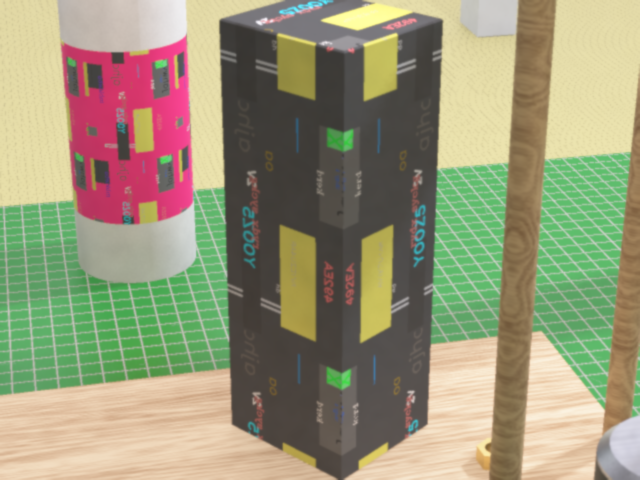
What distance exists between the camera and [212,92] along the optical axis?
3.205 m

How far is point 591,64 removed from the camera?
11.147 ft

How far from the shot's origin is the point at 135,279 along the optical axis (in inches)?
33.96

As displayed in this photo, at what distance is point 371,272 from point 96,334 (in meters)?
0.232

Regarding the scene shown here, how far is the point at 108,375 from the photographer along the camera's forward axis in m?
0.760

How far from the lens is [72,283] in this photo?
33.96 inches

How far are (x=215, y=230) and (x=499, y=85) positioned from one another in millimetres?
2395

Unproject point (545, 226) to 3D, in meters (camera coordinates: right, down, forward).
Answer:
(0.154, -0.009, 0.941)

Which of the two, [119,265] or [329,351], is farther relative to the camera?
[119,265]

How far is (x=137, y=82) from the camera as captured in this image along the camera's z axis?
0.810 m

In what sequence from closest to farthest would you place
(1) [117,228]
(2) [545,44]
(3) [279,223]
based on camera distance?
(2) [545,44] → (3) [279,223] → (1) [117,228]

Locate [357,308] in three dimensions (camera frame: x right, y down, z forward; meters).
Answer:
(0.017, 0.031, 0.633)

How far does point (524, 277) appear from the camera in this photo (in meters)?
0.527

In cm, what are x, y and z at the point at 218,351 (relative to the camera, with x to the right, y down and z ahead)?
(-5.8, 6.3, 78.5)

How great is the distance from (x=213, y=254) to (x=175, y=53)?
14.6 cm

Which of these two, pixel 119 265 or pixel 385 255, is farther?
pixel 119 265

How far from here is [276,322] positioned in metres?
0.659

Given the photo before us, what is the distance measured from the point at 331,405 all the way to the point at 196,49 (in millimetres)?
2933

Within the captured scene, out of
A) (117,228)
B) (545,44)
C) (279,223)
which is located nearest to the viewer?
(545,44)

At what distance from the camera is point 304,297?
640 mm

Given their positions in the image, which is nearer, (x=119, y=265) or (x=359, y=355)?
(x=359, y=355)

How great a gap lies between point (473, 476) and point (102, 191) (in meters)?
0.305

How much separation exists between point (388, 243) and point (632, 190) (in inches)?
4.52
